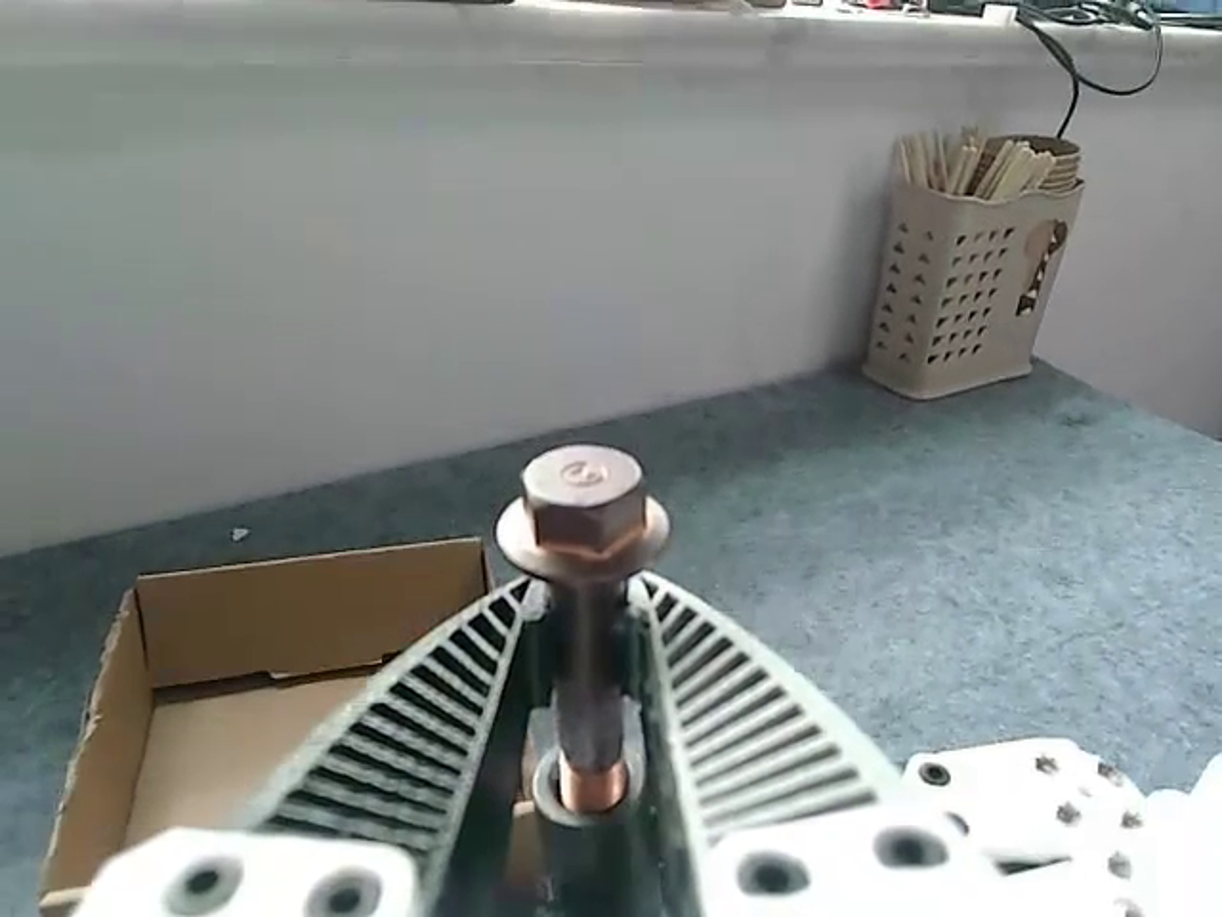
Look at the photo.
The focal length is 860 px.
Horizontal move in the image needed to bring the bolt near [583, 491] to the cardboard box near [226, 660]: left.
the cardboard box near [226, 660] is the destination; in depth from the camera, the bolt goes farther
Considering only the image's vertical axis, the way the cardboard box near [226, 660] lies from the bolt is down.
